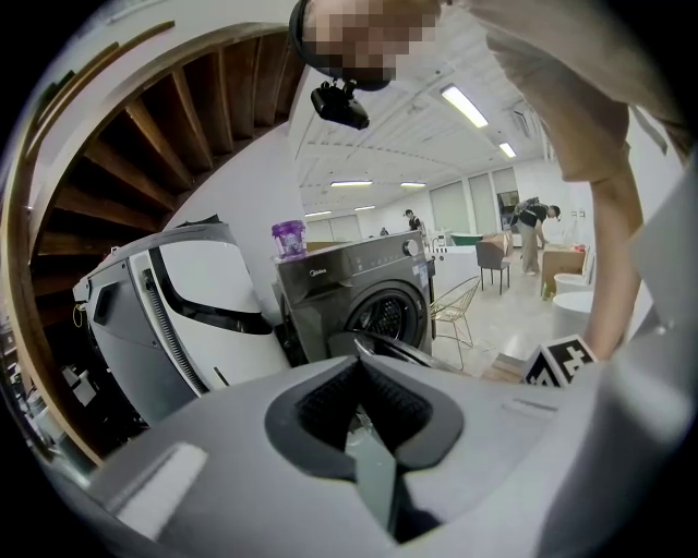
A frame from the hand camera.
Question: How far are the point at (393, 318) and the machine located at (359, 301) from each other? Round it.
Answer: 31 centimeters

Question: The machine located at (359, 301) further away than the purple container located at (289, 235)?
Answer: no

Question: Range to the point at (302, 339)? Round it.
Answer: 47 centimeters

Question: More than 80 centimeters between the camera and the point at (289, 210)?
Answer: yes

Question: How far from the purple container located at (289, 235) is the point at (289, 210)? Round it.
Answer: 132 centimeters

